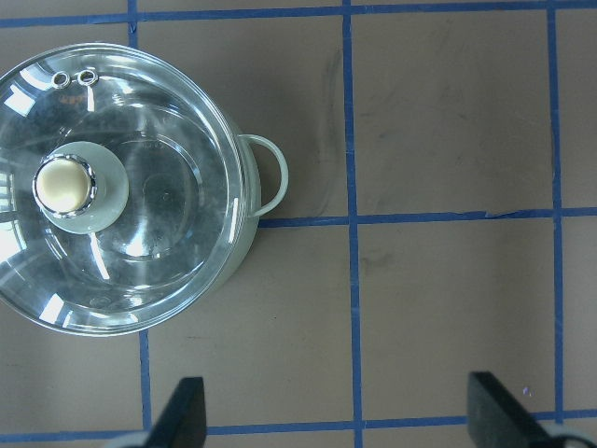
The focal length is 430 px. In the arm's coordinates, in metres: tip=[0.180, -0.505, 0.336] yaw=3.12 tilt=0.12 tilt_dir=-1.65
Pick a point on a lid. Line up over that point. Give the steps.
Lid: at (169, 215)
Spot straight below the gripper: (310, 281)
Error right in the picture ≈ -0.147 m
Error up in the picture ≈ 0.076 m
Picture right, in the arm's axes = (cos(yaw), sin(yaw)) = (cos(3.12), sin(3.12)) = (-1.000, 0.022)
Picture up, in the arm's axes = (-sin(yaw), cos(yaw)) = (-0.022, -1.000)
Move = error right × picture right + error up × picture up = -0.147 × (-1.000, 0.022) + 0.076 × (-0.022, -1.000) = (0.145, -0.079) m
New position = tip + move = (0.180, -0.505) + (0.145, -0.079) = (0.325, -0.584) m
Length of the move = √(0.145² + (-0.079)²) = 0.165 m
Lined up already (within 0.02 m)? 0.165 ≥ 0.02, so no
